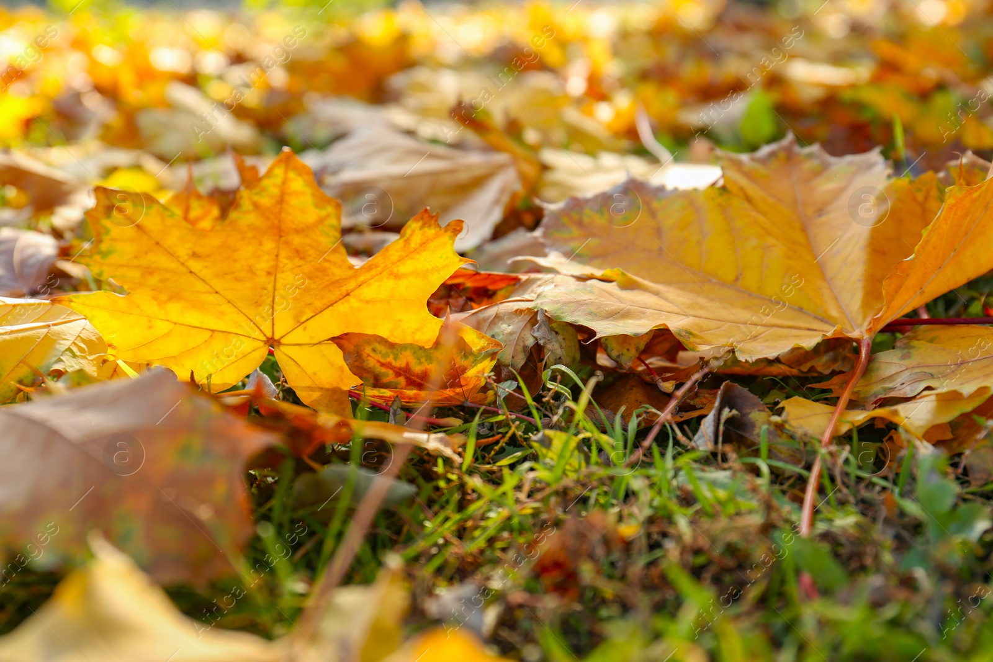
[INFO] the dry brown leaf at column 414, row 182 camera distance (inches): 18
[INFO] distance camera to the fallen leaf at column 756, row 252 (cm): 32
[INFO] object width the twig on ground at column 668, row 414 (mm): 3
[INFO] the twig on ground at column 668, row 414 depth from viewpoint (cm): 28
